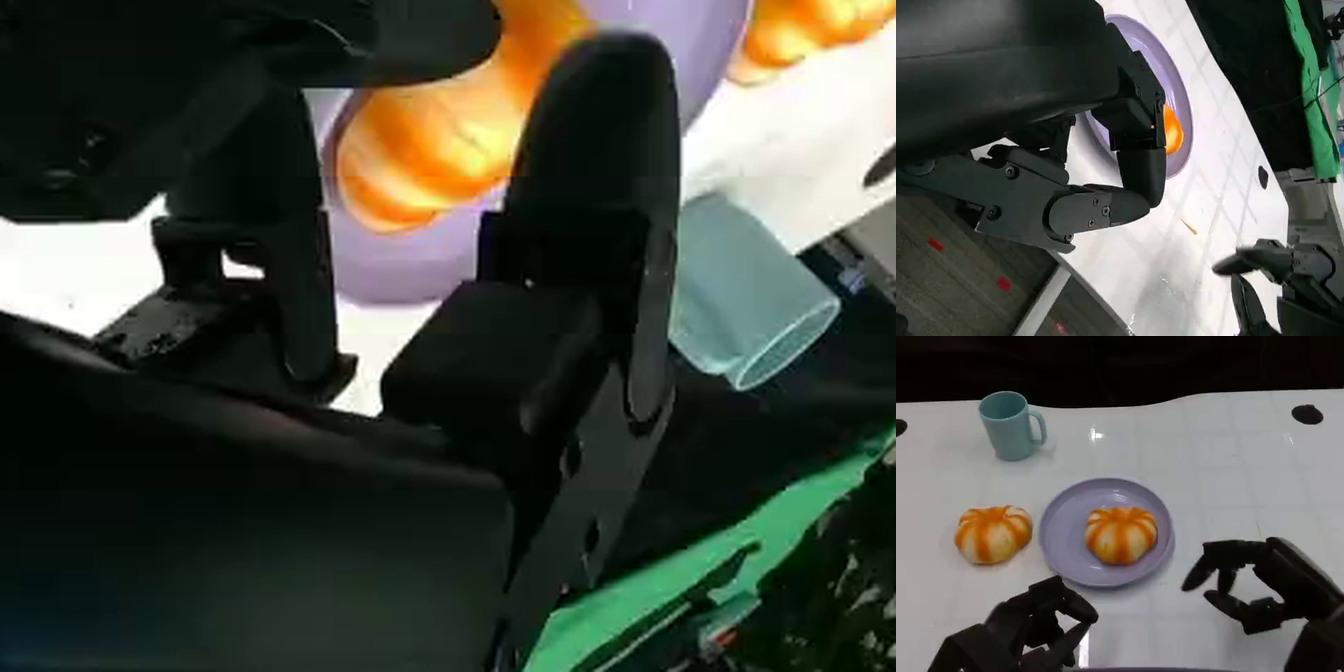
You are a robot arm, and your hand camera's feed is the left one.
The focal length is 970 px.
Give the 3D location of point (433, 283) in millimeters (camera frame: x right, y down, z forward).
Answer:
(-6, -22, 402)

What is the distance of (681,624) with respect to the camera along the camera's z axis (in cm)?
131.9

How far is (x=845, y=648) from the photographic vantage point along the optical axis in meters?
3.94

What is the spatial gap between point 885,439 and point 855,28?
83.6cm

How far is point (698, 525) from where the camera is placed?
39.76 inches

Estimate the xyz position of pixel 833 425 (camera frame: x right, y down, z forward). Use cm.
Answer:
(44.5, 10.4, 108.7)

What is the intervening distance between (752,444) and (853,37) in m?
0.73

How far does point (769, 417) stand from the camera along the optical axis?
1074 mm

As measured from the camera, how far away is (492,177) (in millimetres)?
313

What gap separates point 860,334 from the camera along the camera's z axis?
3.754 ft

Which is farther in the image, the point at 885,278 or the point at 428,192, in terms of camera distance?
the point at 885,278

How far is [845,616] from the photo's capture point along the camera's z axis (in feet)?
12.80

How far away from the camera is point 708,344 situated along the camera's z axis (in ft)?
1.70

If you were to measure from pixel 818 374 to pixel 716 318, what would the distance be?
2.169 feet

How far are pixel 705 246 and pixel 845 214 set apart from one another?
10.45 inches

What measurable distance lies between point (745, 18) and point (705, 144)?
0.14 metres

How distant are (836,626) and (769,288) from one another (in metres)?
3.89

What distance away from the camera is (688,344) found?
52.5 centimetres

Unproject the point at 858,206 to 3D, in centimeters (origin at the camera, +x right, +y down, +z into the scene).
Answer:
(32.8, -10.3, 74.0)
